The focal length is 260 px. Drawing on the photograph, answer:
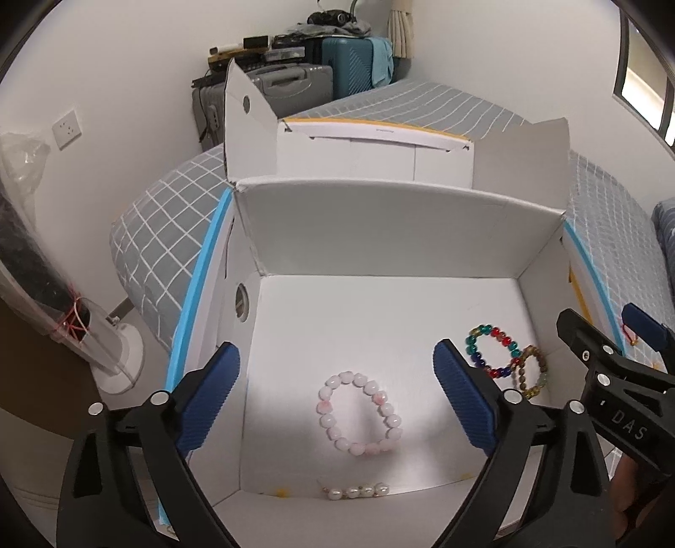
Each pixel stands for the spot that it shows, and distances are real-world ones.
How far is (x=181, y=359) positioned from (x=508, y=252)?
0.314m

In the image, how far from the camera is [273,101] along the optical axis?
24.93 inches

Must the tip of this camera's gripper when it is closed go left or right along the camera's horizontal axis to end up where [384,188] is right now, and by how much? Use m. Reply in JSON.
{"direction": "right", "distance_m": 0.038}

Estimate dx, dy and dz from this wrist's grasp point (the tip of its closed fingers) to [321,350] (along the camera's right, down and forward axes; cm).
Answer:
(-1.3, 3.3, 10.4)

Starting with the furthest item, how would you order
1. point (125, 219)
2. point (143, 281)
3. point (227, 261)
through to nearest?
point (125, 219) > point (143, 281) > point (227, 261)

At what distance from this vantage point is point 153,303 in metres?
0.271

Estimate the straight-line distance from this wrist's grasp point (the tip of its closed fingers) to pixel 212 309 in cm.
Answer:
7.9

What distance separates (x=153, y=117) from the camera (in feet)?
1.816

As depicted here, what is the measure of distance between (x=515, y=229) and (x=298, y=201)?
21.6 cm

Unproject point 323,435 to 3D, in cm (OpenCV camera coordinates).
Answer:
(-1.1, 13.3, 19.0)

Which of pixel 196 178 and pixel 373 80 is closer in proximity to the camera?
pixel 196 178

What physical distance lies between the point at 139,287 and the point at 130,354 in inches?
27.33

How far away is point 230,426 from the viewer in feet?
0.536

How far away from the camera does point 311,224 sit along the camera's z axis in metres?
0.219

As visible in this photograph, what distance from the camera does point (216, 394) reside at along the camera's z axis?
3.25 inches

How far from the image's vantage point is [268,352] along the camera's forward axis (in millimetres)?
231

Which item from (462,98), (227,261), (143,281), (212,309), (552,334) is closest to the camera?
(212,309)

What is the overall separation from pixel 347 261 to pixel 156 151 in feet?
2.707

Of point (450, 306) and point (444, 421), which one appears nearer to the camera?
point (444, 421)

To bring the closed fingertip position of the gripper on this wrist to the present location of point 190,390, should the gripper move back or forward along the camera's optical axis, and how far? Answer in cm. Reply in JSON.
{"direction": "back", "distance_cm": 6.1}

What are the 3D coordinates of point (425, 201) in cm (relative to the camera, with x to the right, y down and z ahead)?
(7.4, -6.2, 20.0)

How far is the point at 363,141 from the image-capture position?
14.98 inches

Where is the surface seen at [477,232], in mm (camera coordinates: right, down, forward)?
(139, -44, 225)

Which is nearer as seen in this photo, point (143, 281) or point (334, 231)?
point (334, 231)

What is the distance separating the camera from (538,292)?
0.804ft

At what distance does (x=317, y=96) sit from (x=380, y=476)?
38.89 inches

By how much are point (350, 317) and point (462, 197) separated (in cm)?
15.4
